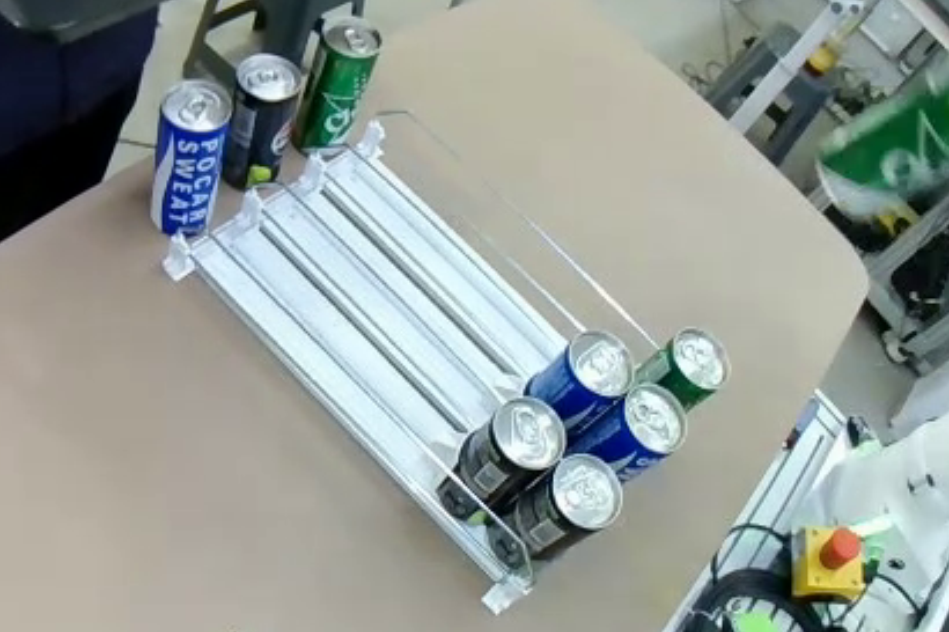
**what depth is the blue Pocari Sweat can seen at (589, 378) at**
55.7 cm

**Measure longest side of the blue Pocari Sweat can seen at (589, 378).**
6.7 cm

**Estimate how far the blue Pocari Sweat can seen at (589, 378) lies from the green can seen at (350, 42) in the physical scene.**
33.4 cm

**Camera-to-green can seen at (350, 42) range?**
63.4 cm

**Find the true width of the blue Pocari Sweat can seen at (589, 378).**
4.7 cm

